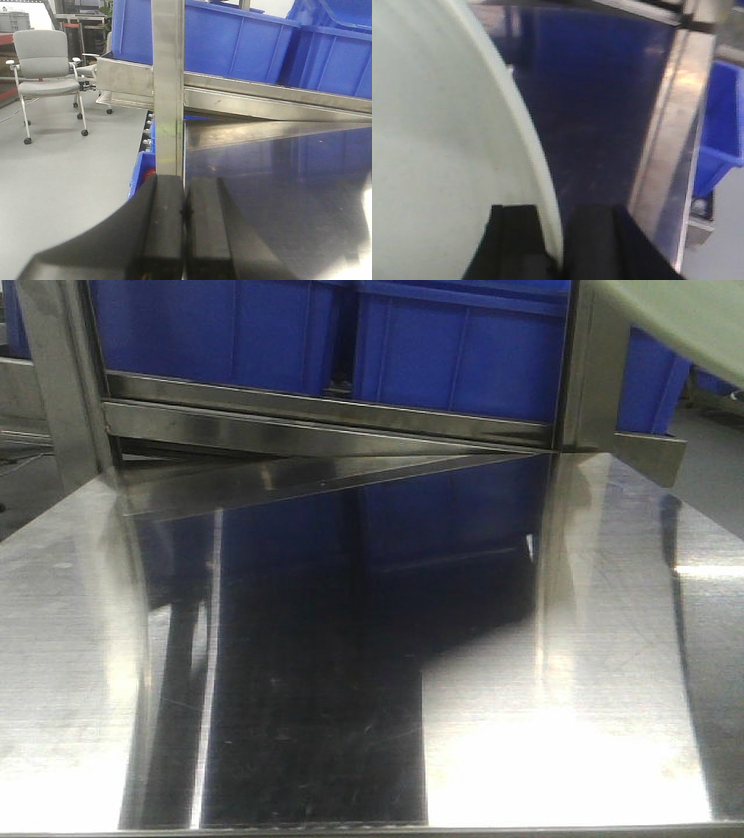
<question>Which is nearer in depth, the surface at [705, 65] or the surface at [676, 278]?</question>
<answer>The surface at [676, 278].</answer>
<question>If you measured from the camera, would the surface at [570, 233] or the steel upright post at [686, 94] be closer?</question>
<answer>The surface at [570, 233].</answer>
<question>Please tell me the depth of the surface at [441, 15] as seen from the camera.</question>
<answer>Roughly 11.4 centimetres.</answer>
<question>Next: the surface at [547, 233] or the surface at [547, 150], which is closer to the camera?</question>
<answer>The surface at [547, 233].</answer>
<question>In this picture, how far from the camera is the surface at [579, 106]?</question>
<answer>Roughly 57.0 centimetres.</answer>
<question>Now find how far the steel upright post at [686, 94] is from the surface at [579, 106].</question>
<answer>Roughly 13.5 centimetres.</answer>
